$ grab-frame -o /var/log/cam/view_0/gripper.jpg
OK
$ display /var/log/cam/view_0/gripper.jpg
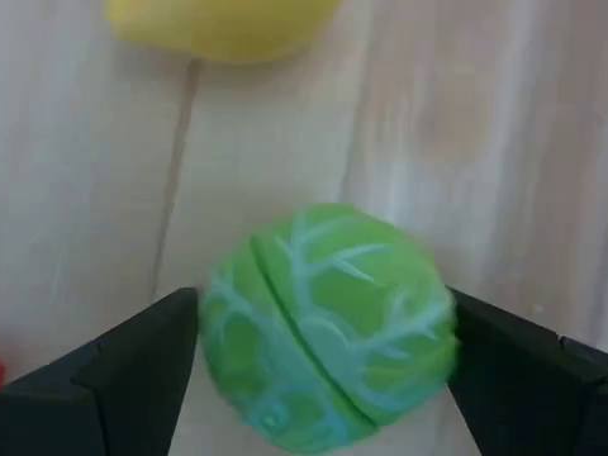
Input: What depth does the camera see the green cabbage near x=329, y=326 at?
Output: 7.3 cm
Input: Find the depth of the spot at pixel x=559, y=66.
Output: 12.1 cm
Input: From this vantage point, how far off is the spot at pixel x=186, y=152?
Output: 11.0 cm
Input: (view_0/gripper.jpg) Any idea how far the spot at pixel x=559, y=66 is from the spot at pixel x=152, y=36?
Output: 11.0 cm
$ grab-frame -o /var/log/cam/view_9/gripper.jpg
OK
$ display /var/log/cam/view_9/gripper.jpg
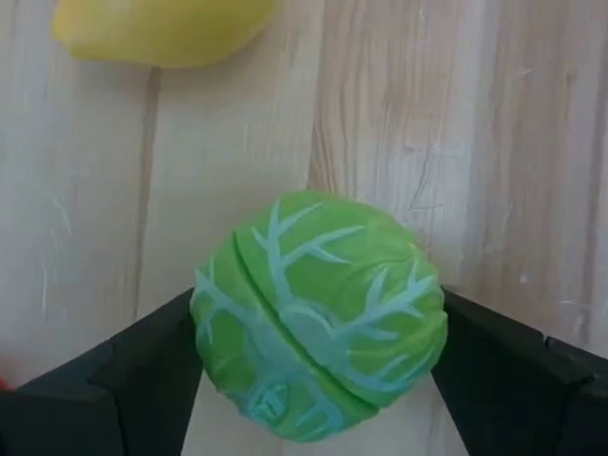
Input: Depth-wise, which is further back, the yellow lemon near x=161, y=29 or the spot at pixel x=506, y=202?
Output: The spot at pixel x=506, y=202
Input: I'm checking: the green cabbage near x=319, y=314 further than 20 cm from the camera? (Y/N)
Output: N
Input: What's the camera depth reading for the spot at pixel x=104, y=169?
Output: 11.3 cm
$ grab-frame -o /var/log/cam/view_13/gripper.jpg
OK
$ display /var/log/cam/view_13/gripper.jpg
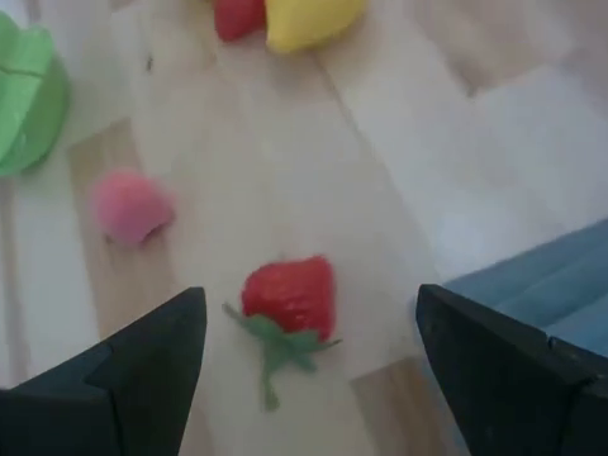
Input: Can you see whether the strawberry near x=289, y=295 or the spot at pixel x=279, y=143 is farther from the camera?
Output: The spot at pixel x=279, y=143
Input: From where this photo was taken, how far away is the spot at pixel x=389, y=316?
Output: 14.8 cm
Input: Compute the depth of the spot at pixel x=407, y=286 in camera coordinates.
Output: 15.0 cm
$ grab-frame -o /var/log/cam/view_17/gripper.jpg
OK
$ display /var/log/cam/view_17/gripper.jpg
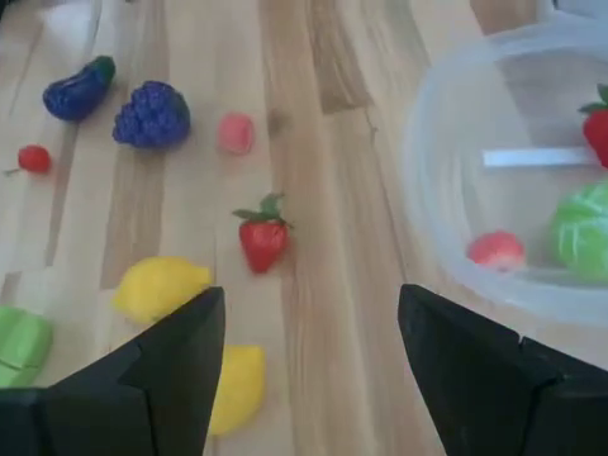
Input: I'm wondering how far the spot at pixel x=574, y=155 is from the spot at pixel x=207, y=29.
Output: 32.5 cm
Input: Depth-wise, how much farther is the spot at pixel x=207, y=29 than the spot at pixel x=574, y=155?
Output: 12.8 cm
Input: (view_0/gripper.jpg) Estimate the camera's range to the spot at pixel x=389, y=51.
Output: 11.7 cm
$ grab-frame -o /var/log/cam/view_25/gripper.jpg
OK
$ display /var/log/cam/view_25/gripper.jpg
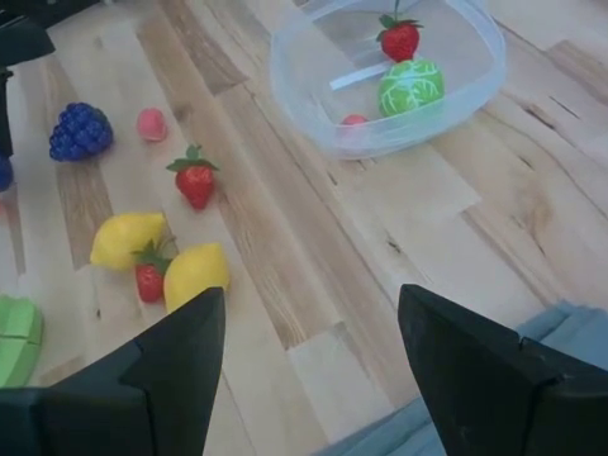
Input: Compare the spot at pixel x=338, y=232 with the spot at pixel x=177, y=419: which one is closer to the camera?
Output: The spot at pixel x=177, y=419
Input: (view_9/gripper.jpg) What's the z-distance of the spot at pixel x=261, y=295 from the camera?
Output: 7.9 cm
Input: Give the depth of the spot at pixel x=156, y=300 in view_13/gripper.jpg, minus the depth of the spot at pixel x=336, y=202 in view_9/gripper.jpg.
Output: 8.0 cm
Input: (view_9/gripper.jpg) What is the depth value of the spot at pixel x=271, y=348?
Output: 7.7 cm
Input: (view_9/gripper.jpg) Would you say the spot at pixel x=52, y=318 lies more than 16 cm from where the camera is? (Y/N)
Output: N
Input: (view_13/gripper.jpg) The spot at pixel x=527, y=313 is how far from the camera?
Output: 13.2 cm
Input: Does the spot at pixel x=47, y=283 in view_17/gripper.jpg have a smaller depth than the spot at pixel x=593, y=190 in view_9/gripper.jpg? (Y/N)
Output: N
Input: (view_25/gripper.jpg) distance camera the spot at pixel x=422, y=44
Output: 38.4 cm
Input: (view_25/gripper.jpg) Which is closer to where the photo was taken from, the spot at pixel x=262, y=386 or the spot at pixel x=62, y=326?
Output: The spot at pixel x=262, y=386
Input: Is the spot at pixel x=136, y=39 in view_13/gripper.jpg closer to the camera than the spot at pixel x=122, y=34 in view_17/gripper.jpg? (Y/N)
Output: Y
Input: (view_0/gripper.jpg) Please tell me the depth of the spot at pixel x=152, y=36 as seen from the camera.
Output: 8.9 cm
